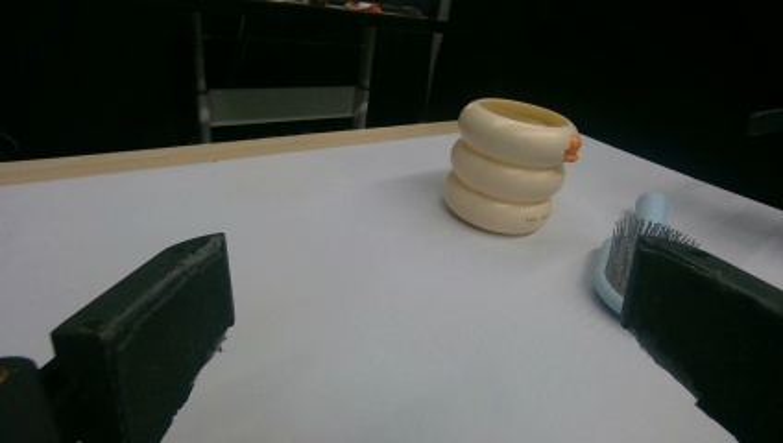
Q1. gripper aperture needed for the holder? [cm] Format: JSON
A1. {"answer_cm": 9.8}

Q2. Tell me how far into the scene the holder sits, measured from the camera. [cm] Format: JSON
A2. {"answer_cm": 32.5}

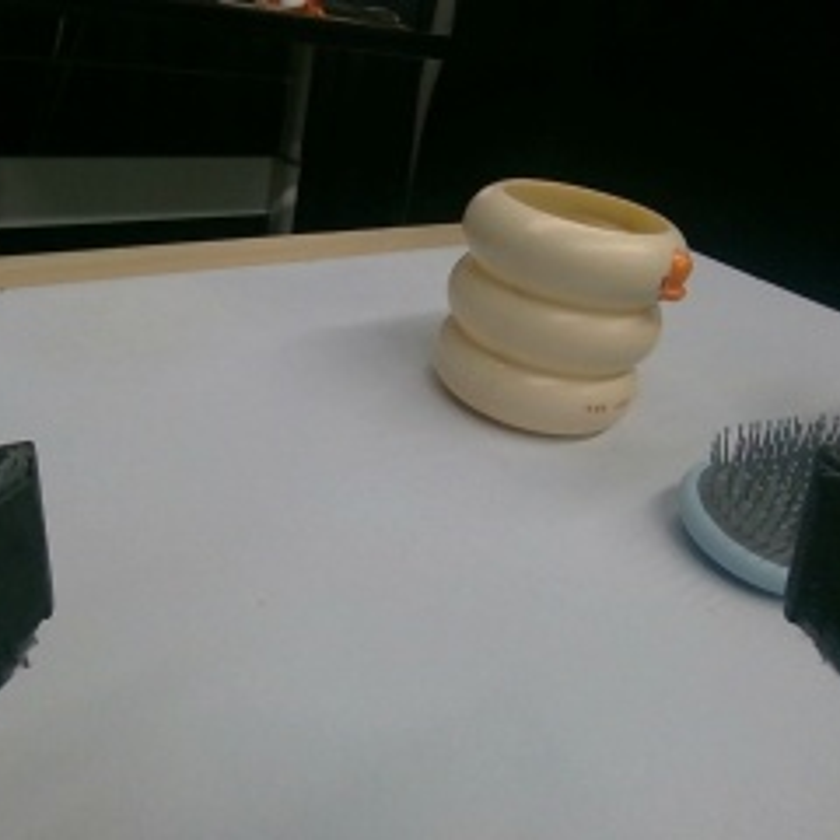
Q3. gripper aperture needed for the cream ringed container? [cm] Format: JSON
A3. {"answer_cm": 9.7}

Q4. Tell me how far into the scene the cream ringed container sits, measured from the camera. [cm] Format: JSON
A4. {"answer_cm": 32.8}

